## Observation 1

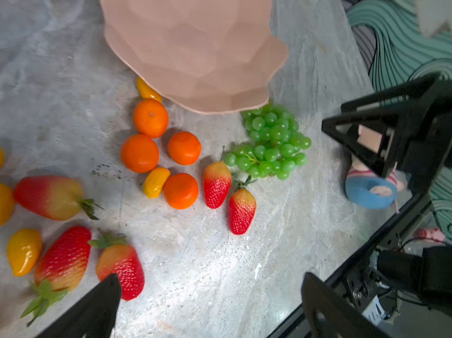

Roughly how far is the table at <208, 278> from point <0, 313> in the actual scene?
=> A string stretched from the table at <208, 278> to point <0, 313> would measure 20.9 centimetres.
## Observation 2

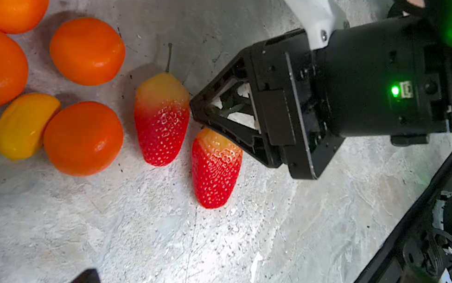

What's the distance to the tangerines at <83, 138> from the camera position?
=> The camera sees the tangerines at <83, 138> at a depth of 18.7 centimetres.
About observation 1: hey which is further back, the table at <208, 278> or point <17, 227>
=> Checking the table at <208, 278> against point <17, 227>, the farther from the camera turns out to be the table at <208, 278>.
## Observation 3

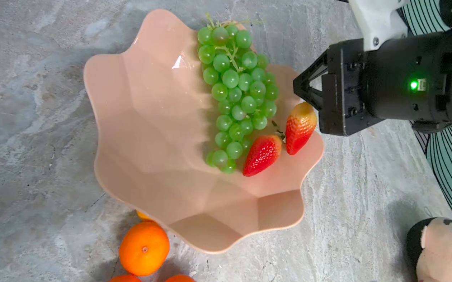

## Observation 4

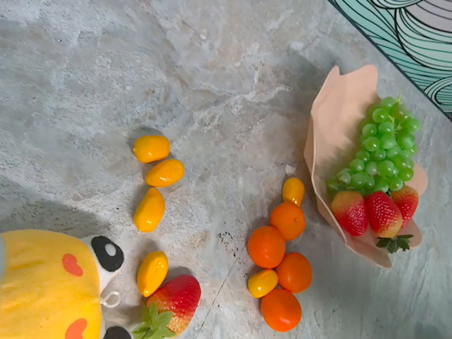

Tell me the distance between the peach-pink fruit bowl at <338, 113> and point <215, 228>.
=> Between the peach-pink fruit bowl at <338, 113> and point <215, 228>, the distance is 26.2 centimetres.
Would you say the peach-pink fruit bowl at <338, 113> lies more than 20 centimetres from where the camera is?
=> yes
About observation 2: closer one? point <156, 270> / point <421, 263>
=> Of point <156, 270> and point <421, 263>, the one in front from the camera's view is point <156, 270>.
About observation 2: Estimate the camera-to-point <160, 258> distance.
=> In camera coordinates, point <160, 258> has a depth of 23.7 centimetres.
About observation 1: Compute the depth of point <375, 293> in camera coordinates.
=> The camera is separated from point <375, 293> by 38.7 centimetres.
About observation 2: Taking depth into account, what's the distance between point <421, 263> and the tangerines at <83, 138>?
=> distance from point <421, 263> to the tangerines at <83, 138> is roughly 37.9 centimetres
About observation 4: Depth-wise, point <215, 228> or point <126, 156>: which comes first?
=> Comparing how far point <215, 228> and point <126, 156> are from the camera, the nearer is point <126, 156>.
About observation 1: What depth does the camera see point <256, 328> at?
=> The estimated depth of point <256, 328> from the camera is 27.0 centimetres.
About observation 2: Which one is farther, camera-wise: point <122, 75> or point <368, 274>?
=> In terms of distance to the camera, between point <122, 75> and point <368, 274> the larger belongs to point <368, 274>.
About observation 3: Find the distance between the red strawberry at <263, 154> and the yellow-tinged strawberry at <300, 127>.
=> A straight line from the red strawberry at <263, 154> to the yellow-tinged strawberry at <300, 127> would be 5.1 centimetres long.
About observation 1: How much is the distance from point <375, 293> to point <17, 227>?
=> As the crow flies, point <375, 293> to point <17, 227> is 56.8 centimetres.
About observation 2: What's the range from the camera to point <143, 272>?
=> Point <143, 272> sits 23.1 centimetres from the camera.
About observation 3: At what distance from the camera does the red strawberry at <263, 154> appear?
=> The camera is separated from the red strawberry at <263, 154> by 27.3 centimetres.
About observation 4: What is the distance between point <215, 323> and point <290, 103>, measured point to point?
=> Going straight from point <215, 323> to point <290, 103> covers 29.2 centimetres.
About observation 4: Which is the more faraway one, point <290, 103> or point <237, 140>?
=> Between point <237, 140> and point <290, 103>, the one that lies farther from the camera is point <290, 103>.
